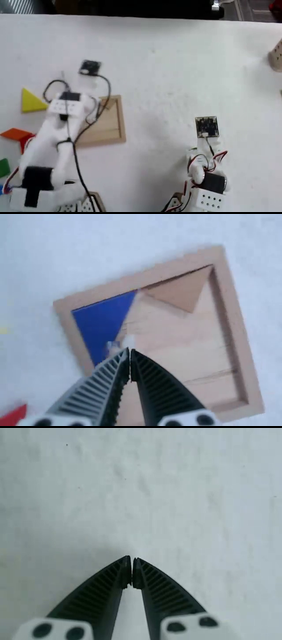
Query: What distance separates the blue triangle at (103,320) from the camera (millimeters)?
Result: 142
Query: How far away does the surface at (122,239) sit from the point where this was shot (millimeters)?
Result: 142
Query: What's the depth to the square wooden tray at (229,301) (millimeters)?
Result: 144
Query: What's the z-distance of the tan triangle at (181,291) from the camera (millimeters)?
Result: 144
Query: Looking at this photo, what's the depth of the surface at (64,332) (millimeters)?
Result: 146
Query: How far does the camera sit from the surface at (169,316) (millimeters)?
Result: 148
